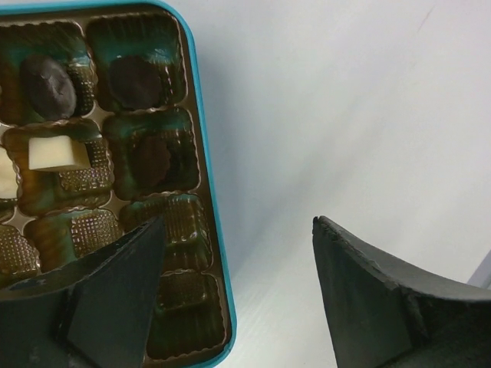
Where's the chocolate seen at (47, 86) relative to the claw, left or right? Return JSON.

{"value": "left"}

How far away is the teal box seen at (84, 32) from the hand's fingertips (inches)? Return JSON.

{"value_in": 4.3}

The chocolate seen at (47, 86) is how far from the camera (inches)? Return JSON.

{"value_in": 6.5}

